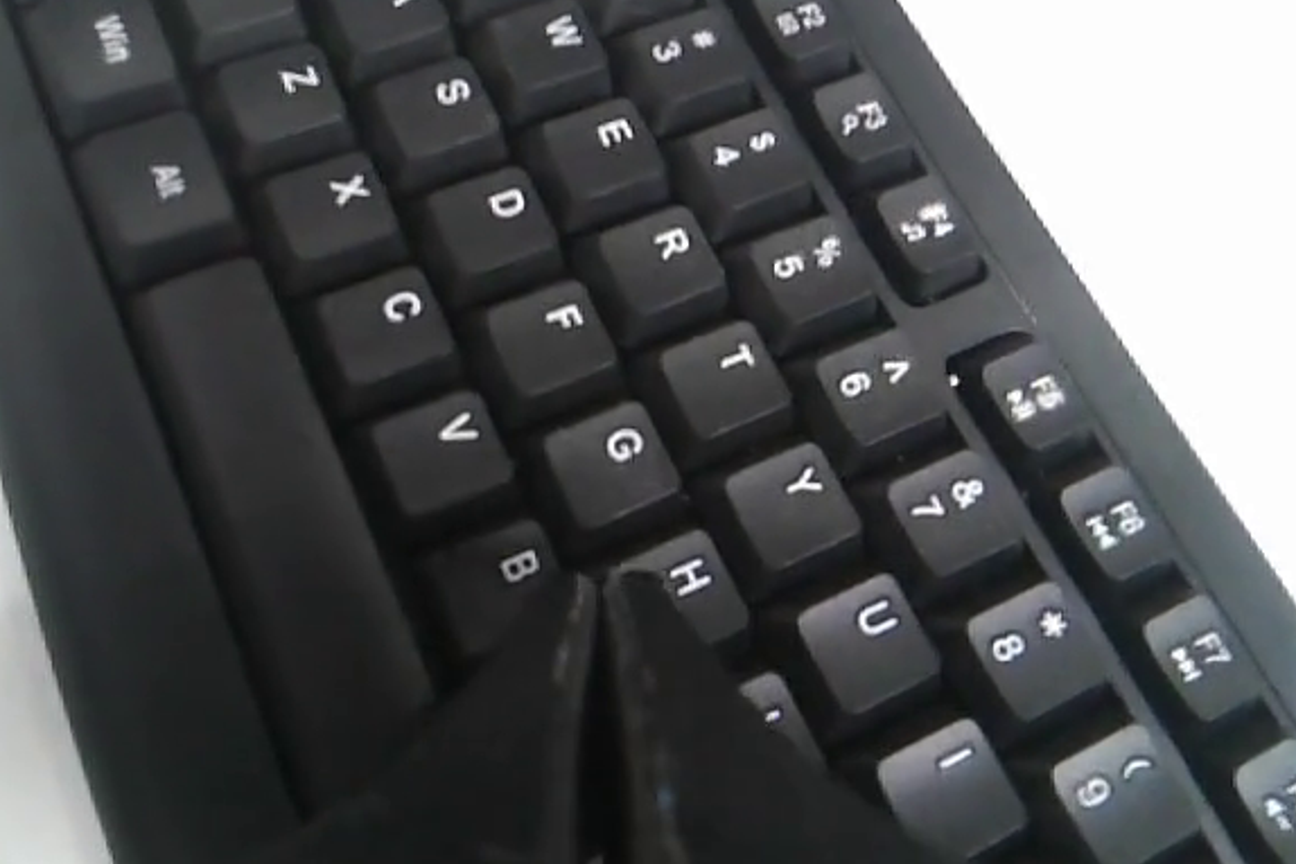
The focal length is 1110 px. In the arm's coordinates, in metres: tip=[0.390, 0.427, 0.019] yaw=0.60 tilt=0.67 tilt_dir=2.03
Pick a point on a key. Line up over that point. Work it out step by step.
Key: pixel (346, 691)
Spot straight below the gripper: (587, 715)
Gap right in the picture ≈ -0.027 m
Gap up in the picture ≈ 0.003 m
Picture right, in the arm's axes = (cos(yaw), sin(yaw)) = (cos(0.60), sin(0.60)) = (0.825, 0.565)
Picture up, in the arm's axes = (-sin(yaw), cos(yaw)) = (-0.565, 0.825)
Move = gap right × picture right + gap up × picture up = -0.027 × (0.825, 0.565) + 0.003 × (-0.565, 0.825) = (-0.024, -0.013) m
New position = tip + move = (0.390, 0.427) + (-0.024, -0.013) = (0.366, 0.414) m
Length of the move = √((-0.024)² + (-0.013)²) = 0.027 m
Lined up already (within 0.02 m)? 0.027 ≥ 0.02, so no
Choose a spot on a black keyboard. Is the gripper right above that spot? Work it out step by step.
Black keyboard: pixel (421, 258)
Spot straight below the gripper: (587, 715)
Gap right in the picture ≈ -0.023 m
Gap up in the picture ≈ 0.059 m
Picture right, in the arm's axes = (cos(yaw), sin(yaw)) = (cos(0.60), sin(0.60)) = (0.825, 0.565)
Picture up, in the arm's axes = (-sin(yaw), cos(yaw)) = (-0.565, 0.825)
Move = gap right × picture right + gap up × picture up = -0.023 × (0.825, 0.565) + 0.059 × (-0.565, 0.825) = (-0.052, 0.036) m
New position = tip + move = (0.390, 0.427) + (-0.052, 0.036) = (0.338, 0.463) m
Length of the move = √((-0.052)² + 0.036²) = 0.063 m
Lined up (within 0.02 m)? 0.063 ≥ 0.02, so no
